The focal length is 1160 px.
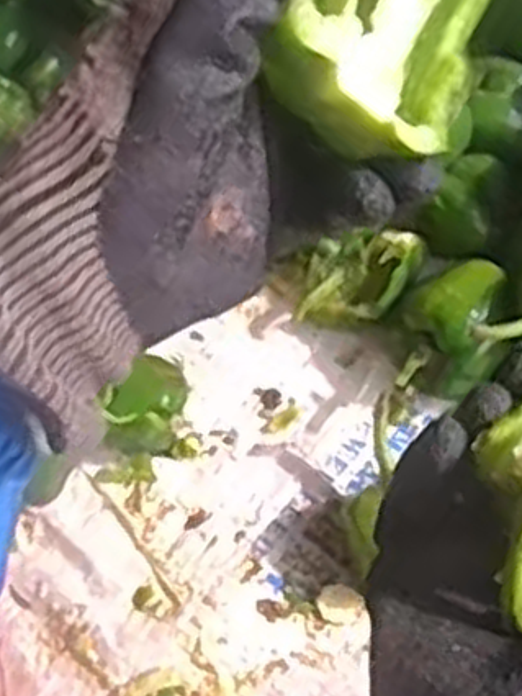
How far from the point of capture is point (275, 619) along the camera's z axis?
29.11 inches

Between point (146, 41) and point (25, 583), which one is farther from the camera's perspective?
point (25, 583)

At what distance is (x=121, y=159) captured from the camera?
0.879ft

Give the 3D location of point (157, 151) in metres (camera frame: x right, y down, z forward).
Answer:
(-0.023, -0.045, 0.268)

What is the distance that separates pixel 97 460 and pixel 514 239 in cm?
32.5

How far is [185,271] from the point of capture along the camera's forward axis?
28.9cm

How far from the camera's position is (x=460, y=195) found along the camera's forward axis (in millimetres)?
805

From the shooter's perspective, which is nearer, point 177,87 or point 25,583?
point 177,87

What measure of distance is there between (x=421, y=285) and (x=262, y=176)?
0.503 meters

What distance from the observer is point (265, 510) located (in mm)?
789

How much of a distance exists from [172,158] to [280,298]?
586 mm

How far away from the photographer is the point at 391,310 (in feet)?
2.648

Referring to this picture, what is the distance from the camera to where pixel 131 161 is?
26.8 centimetres

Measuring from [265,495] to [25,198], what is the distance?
21.37 inches

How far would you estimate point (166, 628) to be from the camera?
73.8cm

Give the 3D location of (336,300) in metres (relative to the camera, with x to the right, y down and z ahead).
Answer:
(0.053, -0.033, 0.819)

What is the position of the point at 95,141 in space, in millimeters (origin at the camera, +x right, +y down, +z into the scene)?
(-37, -47, 269)

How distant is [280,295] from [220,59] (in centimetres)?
59.2

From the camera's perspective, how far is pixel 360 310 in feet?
2.669

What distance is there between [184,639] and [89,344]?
1.608ft
